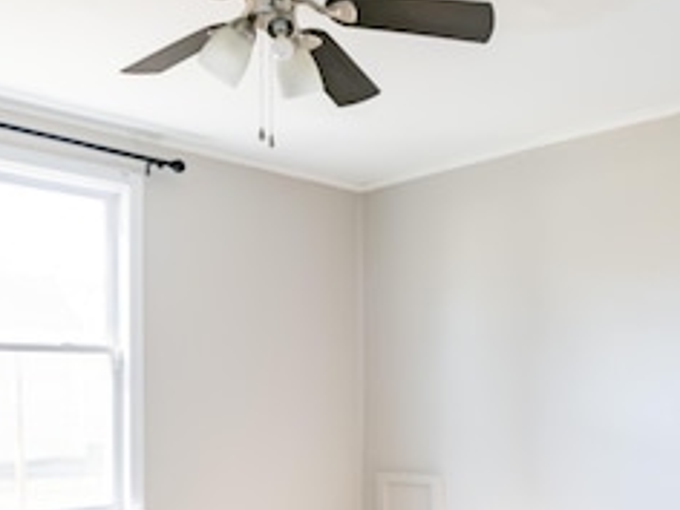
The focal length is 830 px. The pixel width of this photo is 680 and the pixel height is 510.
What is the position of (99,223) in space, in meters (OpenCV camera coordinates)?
(-1.08, -0.11, 4.04)

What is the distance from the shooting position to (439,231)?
4560 millimetres

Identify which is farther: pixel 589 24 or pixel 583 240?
pixel 583 240

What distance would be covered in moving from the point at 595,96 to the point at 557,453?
1.63m

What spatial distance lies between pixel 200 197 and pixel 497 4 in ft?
6.74

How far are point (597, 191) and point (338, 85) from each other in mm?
1754

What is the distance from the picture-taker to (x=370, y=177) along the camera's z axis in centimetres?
485

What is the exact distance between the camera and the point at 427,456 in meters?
4.45

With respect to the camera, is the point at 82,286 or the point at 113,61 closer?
the point at 113,61

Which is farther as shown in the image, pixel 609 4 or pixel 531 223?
pixel 531 223

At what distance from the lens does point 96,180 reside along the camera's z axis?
3.99m

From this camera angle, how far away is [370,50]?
3086 millimetres

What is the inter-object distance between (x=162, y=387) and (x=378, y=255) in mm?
1512

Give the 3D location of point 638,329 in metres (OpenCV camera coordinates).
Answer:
(1.33, 0.33, 3.58)

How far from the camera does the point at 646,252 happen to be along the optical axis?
11.8 feet

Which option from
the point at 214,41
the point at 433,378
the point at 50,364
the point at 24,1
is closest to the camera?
the point at 214,41

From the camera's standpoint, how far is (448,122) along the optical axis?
388cm

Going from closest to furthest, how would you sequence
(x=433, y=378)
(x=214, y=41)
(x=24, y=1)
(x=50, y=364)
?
(x=214, y=41) < (x=24, y=1) < (x=50, y=364) < (x=433, y=378)

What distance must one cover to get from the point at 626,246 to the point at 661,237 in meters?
0.17

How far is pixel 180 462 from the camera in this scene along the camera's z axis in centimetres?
405

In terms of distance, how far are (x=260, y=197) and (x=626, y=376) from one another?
6.95 feet

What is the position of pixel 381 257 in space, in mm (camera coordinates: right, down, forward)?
(260, 37, 4871)

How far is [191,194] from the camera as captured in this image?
14.1 feet
